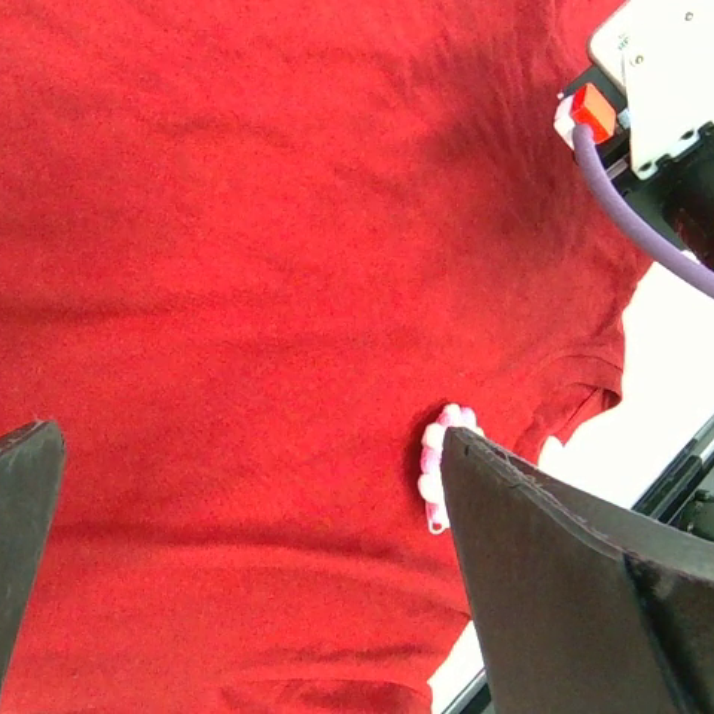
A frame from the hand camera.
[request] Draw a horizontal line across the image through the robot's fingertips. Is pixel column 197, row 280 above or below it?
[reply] above
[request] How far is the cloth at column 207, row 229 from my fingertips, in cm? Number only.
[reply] 13.5
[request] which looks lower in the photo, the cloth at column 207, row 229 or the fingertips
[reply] the fingertips
